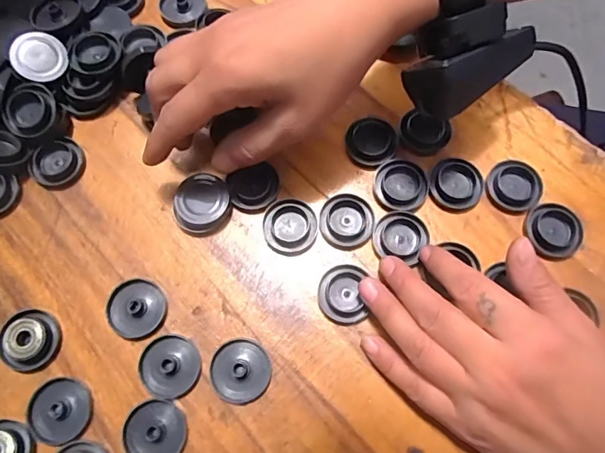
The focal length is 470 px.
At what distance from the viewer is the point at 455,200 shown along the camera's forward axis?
28.6cm

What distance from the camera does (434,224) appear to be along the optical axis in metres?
0.286

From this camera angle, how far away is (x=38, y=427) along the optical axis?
0.250 m

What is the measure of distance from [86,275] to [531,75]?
0.914 metres

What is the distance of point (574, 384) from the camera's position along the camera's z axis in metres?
0.212

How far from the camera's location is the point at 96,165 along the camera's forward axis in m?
0.301

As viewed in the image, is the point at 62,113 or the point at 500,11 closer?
the point at 500,11

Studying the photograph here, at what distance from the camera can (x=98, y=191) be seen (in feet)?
0.972

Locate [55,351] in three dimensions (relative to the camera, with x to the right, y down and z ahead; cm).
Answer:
(-13.8, 7.0, 26.4)

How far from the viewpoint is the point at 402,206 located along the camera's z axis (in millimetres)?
284

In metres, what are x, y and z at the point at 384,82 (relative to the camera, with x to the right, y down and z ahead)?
(0.055, -0.097, 0.316)

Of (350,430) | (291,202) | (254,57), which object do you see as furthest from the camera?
(291,202)

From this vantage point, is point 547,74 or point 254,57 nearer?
point 254,57

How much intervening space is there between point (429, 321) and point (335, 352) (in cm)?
5.9

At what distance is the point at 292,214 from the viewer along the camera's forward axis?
0.285 metres

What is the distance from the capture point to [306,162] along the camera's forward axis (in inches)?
11.75

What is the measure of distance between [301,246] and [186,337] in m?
0.083

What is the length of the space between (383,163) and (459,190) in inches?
1.94

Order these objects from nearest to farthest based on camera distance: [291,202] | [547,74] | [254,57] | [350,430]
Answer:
[254,57], [350,430], [291,202], [547,74]

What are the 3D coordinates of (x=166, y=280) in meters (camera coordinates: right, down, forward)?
(-0.080, 0.032, 0.278)

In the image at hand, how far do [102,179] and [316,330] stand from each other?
164 mm

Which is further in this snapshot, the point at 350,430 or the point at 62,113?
the point at 62,113

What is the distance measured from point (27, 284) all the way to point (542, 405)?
28.2 centimetres
